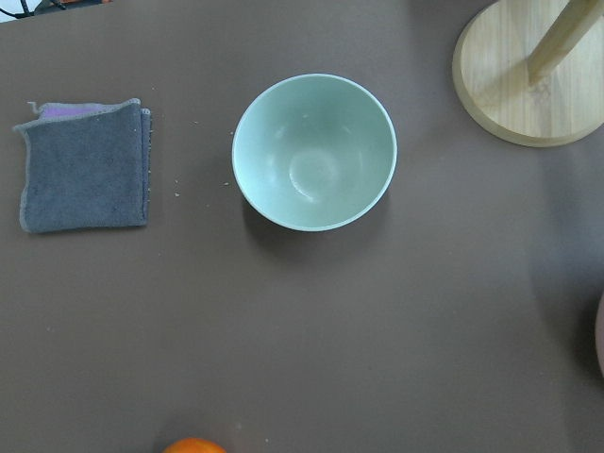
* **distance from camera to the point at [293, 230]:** 40.5 centimeters
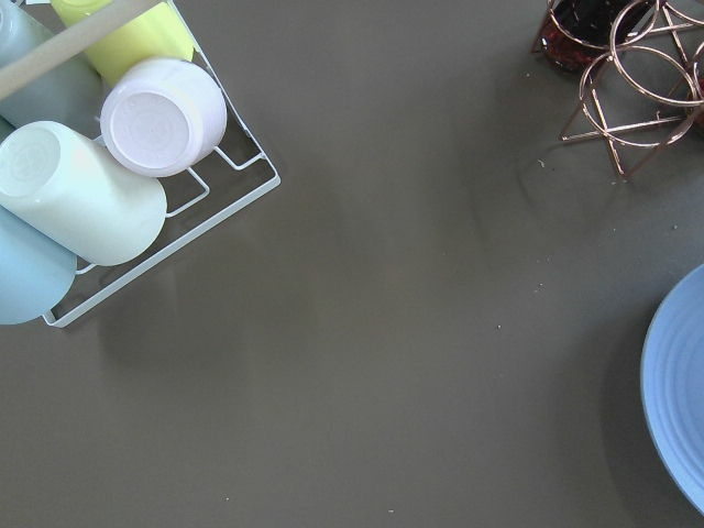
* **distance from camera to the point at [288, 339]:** 41.5 centimeters
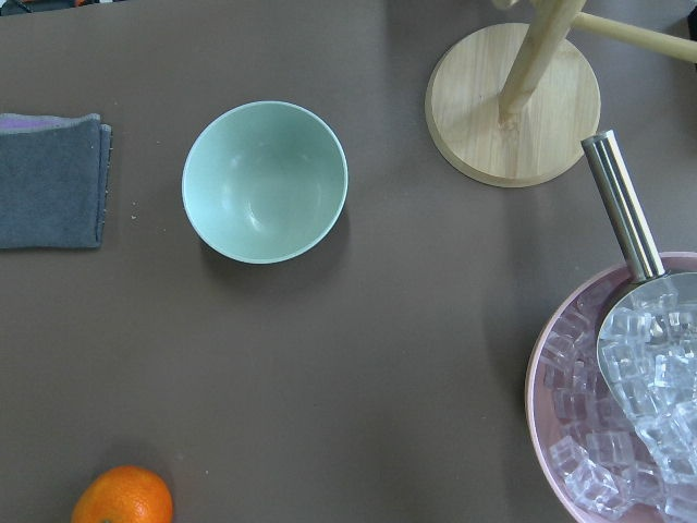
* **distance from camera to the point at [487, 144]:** 43.7 centimeters
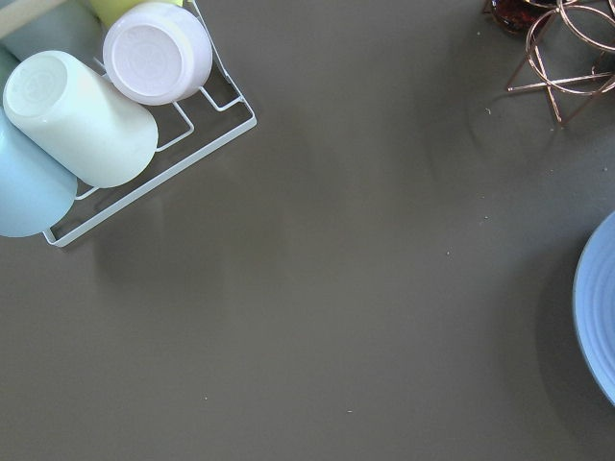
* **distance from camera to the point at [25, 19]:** 28.5 centimeters
